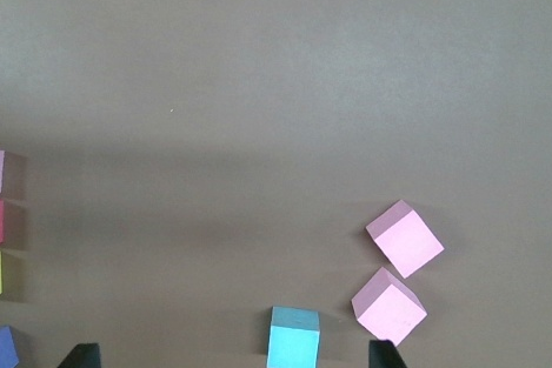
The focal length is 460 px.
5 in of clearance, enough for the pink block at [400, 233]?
yes
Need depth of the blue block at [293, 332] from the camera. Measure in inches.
22.2
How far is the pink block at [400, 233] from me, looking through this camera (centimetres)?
53.3
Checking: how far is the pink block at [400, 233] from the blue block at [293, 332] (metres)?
0.179
